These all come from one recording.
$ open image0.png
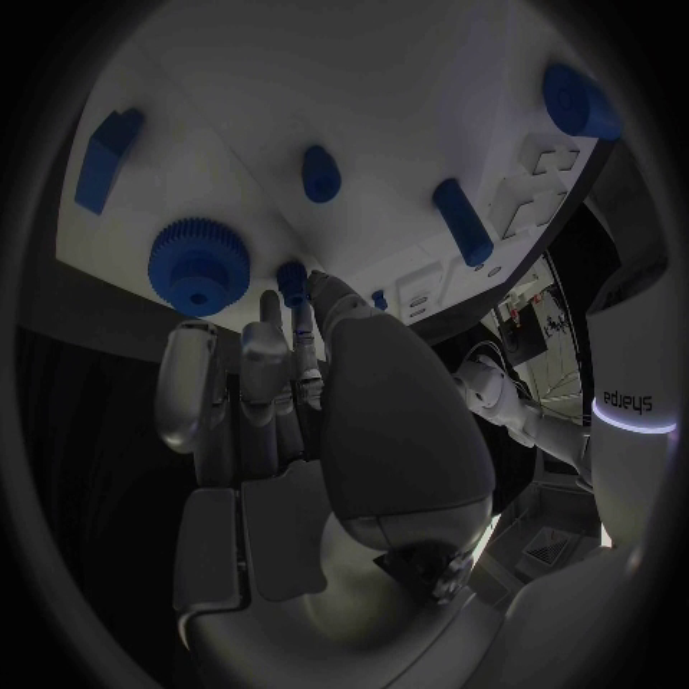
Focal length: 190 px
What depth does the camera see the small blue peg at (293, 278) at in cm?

12.7 centimetres.

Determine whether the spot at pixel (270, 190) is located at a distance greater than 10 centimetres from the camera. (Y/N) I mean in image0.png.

N.

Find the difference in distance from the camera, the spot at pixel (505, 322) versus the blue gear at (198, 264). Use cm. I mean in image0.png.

118.1 centimetres.

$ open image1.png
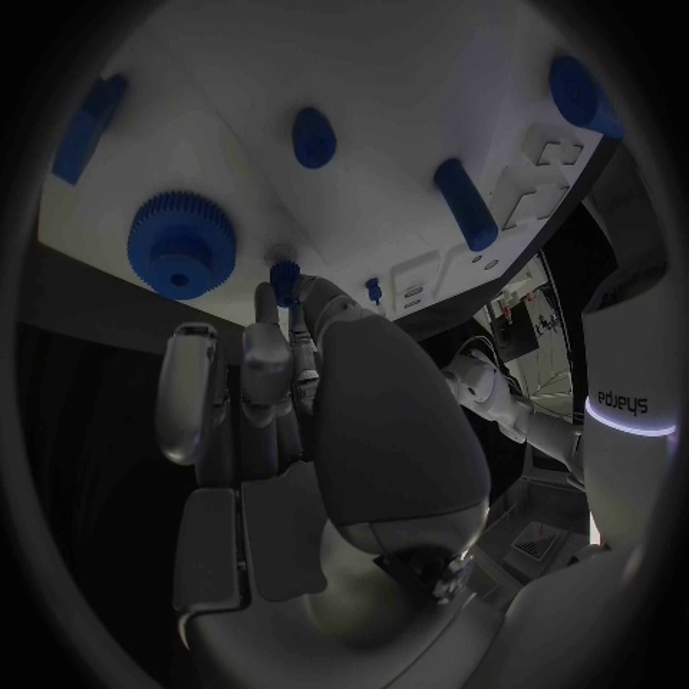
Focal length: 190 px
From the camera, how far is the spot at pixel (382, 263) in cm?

16.9 centimetres.

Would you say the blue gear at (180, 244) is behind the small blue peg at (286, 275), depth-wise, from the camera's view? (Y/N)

N.

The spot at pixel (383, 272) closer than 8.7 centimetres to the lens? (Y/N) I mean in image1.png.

N.

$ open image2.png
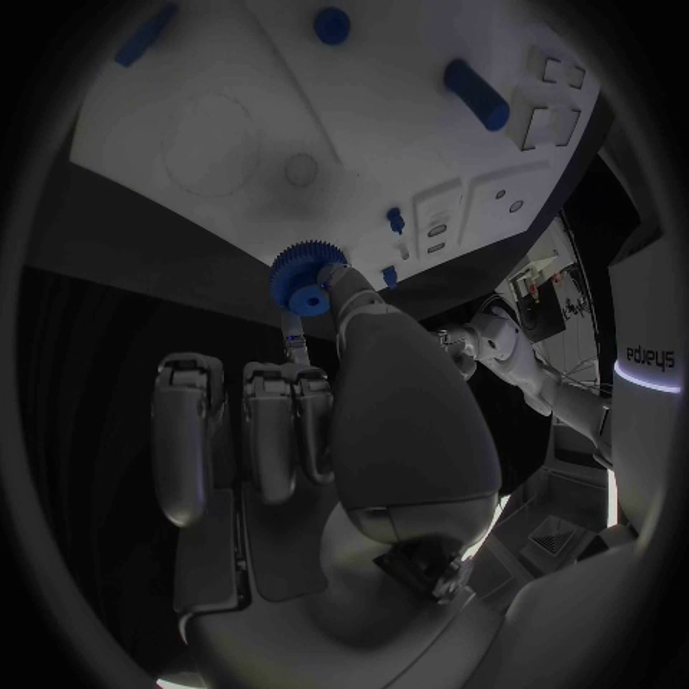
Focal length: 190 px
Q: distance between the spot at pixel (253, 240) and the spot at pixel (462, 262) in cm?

35.2 centimetres.

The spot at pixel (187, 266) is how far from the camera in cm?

15.5 centimetres.

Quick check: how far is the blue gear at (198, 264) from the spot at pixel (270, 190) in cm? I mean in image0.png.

5.0 centimetres.

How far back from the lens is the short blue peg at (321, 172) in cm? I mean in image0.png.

5.3 centimetres.

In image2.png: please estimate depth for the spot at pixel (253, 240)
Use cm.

16.0 centimetres.

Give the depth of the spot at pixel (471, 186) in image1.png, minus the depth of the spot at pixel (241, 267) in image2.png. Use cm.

-12.3 centimetres.

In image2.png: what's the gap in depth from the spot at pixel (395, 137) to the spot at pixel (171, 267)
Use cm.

5.6 centimetres.

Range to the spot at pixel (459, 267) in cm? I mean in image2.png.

33.4 centimetres.

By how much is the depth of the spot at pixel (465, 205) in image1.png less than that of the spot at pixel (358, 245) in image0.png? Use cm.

4.2 centimetres.

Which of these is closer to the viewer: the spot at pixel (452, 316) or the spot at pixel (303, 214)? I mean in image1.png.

The spot at pixel (303, 214).

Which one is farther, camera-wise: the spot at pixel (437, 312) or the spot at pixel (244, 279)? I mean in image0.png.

The spot at pixel (437, 312).

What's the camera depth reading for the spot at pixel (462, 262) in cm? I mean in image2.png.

31.1 centimetres.

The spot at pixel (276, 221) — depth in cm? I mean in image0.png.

9.4 centimetres.

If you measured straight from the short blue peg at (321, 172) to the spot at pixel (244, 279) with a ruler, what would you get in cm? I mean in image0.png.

7.6 centimetres.

